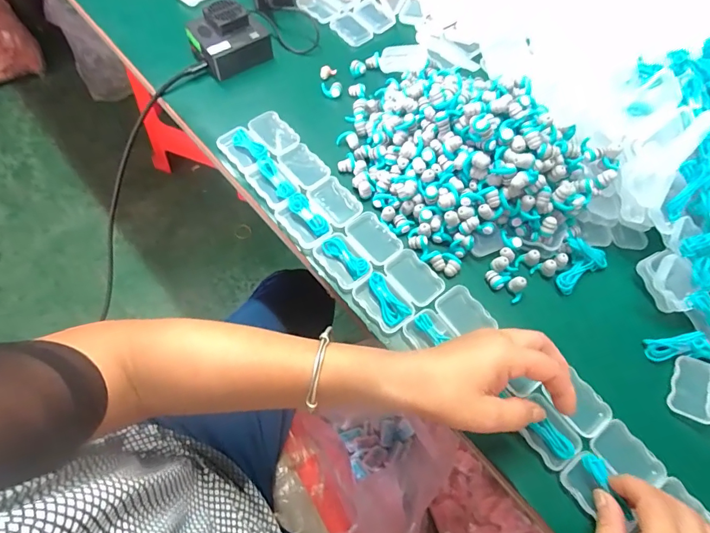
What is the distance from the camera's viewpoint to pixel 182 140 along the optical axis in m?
1.219

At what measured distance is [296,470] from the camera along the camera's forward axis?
540 mm

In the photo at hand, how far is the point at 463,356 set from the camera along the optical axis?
280mm

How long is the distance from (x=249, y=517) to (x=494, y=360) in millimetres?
270

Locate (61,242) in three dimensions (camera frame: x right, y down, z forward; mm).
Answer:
(-836, -68, 1201)

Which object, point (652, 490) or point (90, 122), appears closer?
point (652, 490)

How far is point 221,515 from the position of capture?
358 millimetres

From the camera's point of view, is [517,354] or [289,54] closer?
[517,354]

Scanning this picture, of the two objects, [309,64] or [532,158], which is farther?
[309,64]

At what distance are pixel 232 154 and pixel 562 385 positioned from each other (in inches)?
14.82

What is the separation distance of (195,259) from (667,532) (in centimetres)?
120.9

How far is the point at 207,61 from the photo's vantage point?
0.488 metres

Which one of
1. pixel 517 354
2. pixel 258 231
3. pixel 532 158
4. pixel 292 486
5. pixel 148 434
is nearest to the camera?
pixel 517 354

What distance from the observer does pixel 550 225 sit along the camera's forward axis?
0.398 metres

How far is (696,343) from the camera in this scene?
0.379 meters

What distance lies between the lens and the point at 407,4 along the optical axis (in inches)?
22.54

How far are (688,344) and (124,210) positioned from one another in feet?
4.380

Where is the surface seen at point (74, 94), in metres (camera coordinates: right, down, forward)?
(-0.992, -0.607, 1.492)

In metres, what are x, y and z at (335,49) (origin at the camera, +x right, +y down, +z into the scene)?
(-0.025, -0.275, 0.536)

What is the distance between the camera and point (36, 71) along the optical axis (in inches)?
59.13

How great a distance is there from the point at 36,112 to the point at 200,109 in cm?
139.6

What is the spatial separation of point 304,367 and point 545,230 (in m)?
0.264

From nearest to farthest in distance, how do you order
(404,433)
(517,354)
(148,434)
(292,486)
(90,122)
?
(517,354) < (148,434) < (292,486) < (404,433) < (90,122)
